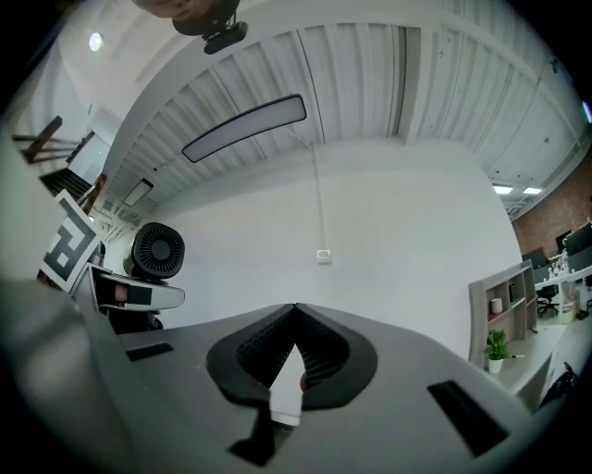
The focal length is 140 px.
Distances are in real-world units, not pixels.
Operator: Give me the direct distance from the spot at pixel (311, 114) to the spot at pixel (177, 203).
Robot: My estimate is 238.0 centimetres.
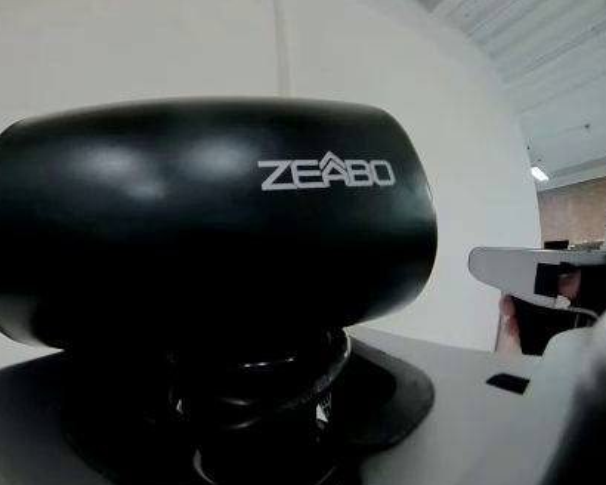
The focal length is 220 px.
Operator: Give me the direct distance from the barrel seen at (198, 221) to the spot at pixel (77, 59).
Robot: My estimate is 60.8 centimetres.
